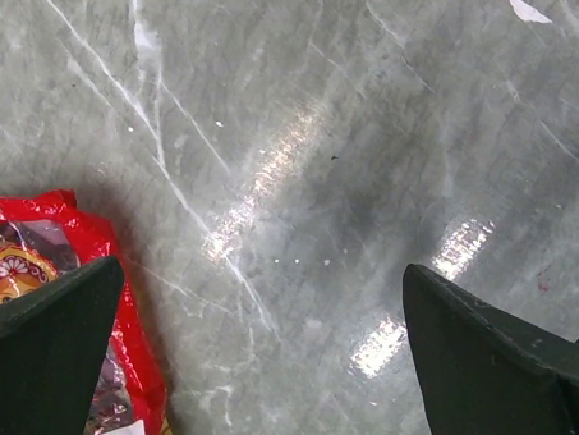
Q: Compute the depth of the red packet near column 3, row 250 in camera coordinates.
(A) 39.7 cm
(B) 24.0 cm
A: (B) 24.0 cm
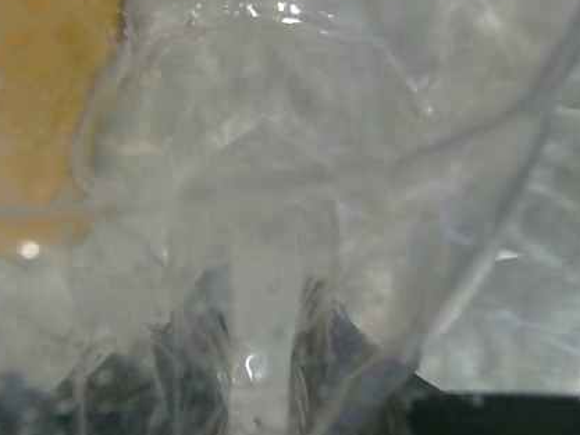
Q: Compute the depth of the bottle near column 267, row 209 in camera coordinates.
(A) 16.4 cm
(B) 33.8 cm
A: (B) 33.8 cm
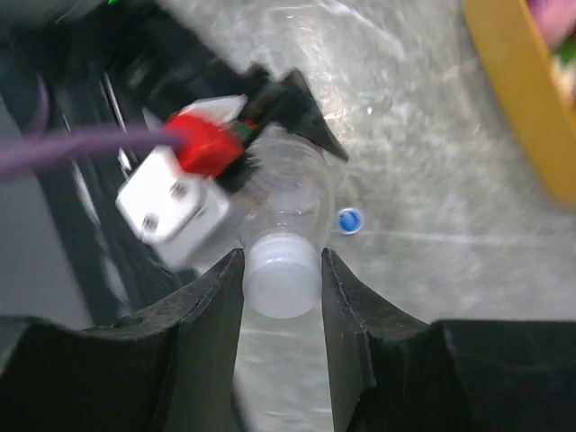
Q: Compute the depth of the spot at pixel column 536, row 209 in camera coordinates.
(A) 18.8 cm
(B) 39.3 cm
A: (B) 39.3 cm
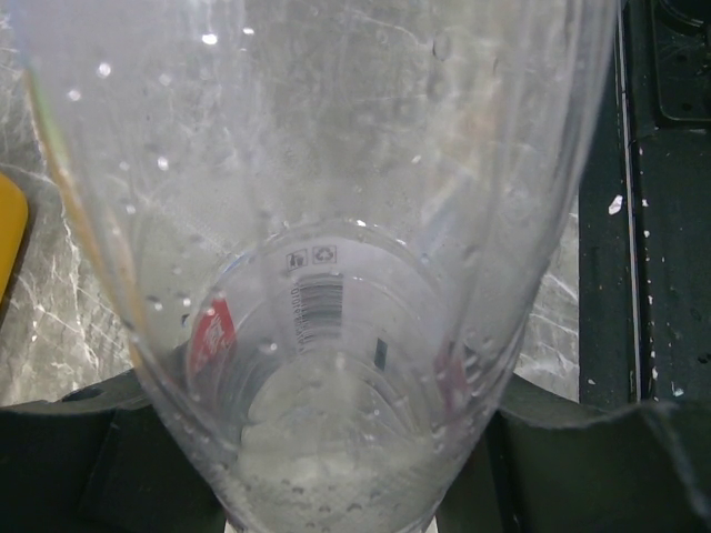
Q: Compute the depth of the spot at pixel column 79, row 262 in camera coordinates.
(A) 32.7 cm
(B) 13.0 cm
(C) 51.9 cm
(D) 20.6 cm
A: (A) 32.7 cm
